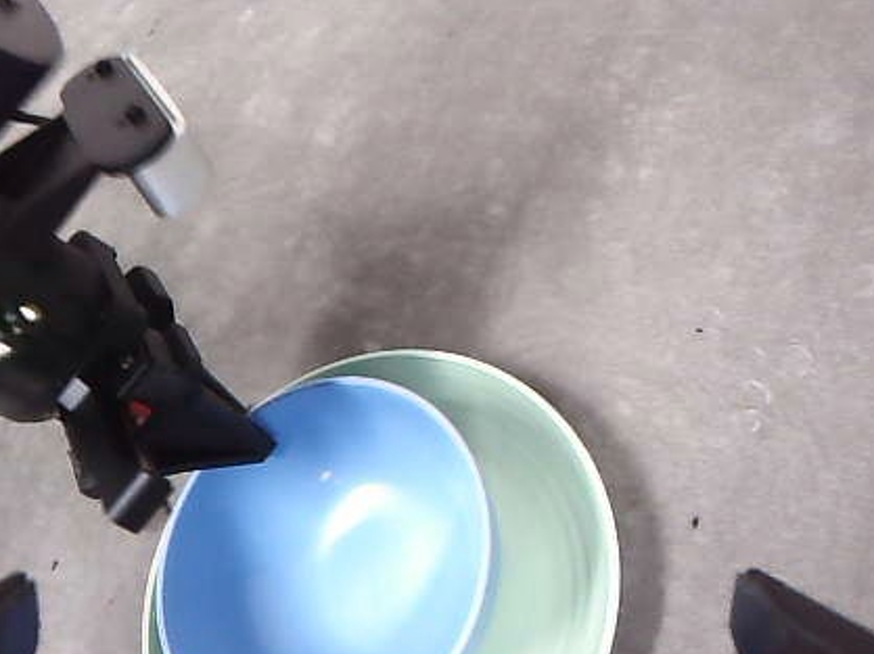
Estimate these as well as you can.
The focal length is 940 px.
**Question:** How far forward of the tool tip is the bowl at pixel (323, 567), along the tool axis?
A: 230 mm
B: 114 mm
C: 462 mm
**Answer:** A

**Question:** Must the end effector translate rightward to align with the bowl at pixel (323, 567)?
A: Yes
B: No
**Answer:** B

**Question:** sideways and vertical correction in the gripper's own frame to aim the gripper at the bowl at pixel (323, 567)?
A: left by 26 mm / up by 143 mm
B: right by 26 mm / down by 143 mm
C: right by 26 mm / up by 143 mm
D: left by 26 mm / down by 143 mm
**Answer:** D

